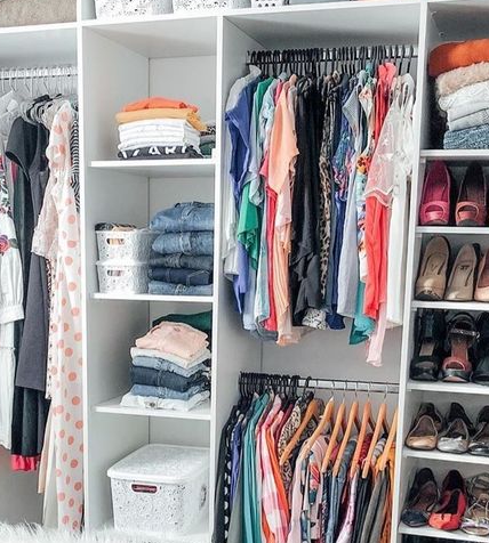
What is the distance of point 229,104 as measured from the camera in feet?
8.49

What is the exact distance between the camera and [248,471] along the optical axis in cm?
265

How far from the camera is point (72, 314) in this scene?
8.94 ft

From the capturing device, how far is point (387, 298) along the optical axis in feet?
7.95

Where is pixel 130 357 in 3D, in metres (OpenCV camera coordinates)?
(-0.41, 0.31, 3.00)

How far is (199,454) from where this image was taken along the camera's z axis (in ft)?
9.65

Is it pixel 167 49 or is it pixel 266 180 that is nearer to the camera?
pixel 266 180

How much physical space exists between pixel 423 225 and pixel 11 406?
4.88 feet

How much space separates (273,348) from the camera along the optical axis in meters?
3.07

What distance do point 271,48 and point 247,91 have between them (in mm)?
409

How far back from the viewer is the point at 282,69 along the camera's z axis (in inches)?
111

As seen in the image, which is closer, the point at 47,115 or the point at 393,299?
the point at 393,299

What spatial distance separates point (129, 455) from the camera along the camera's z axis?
294cm

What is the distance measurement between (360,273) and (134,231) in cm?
74

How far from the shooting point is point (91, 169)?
2.70 m

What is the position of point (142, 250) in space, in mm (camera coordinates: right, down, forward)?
(-333, -68, 2726)

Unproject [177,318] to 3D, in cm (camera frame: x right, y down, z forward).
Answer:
(-23, 17, 293)

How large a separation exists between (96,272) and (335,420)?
0.95 metres

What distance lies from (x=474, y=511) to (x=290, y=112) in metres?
1.33

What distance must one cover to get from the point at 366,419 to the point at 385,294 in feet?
1.75
